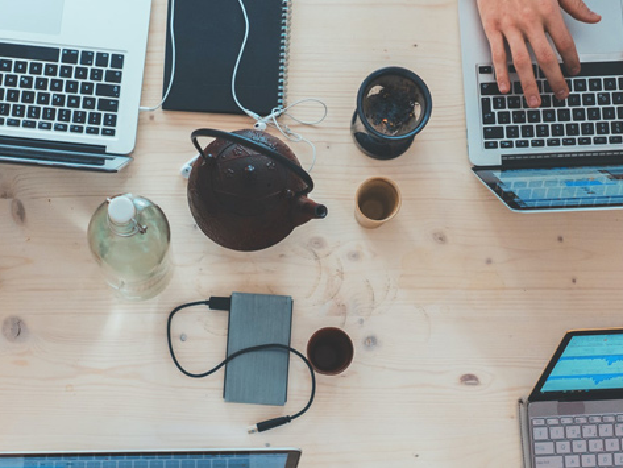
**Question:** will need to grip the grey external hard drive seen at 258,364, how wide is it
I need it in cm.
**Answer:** 7.3 cm

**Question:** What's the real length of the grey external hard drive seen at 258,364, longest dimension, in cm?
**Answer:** 12.9 cm

